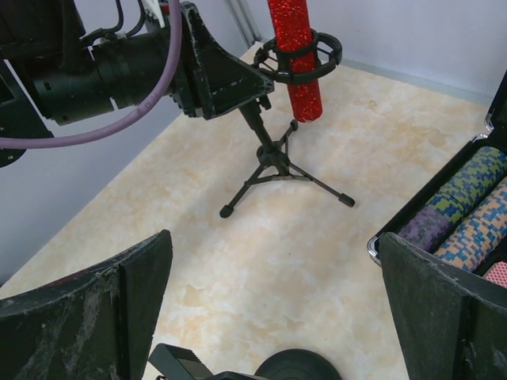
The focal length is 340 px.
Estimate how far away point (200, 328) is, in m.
0.437
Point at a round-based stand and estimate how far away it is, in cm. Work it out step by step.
Location: (295, 364)
Endpoints: (261, 364), (331, 364)
Apparent size = 331 - 261 = 70 px
Actual size ≈ 7.7 cm
Distance = focal length · actual size / apparent size = 340 · 7.7 / 70 = 37.4 cm
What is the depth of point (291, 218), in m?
0.482
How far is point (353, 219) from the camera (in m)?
0.451
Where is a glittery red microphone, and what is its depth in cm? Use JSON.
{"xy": [290, 16], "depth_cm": 32.0}
